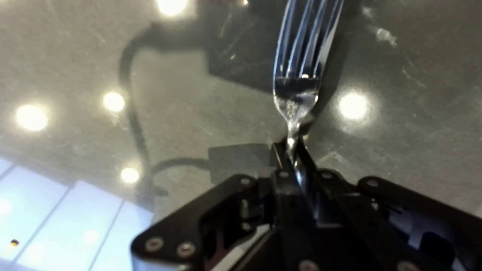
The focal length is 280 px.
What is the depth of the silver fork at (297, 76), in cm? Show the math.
Real size: about 2.6 cm
Edges: (273, 70), (320, 82)
Size in the image = sqrt((320 - 273)^2 + (82 - 70)^2) = 49 px
Depth = focal length * real size / size in the image = 280 * 2.6 / 49 = 14.9 cm
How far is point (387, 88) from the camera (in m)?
0.154
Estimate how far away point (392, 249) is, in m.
0.075
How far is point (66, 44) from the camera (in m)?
0.142
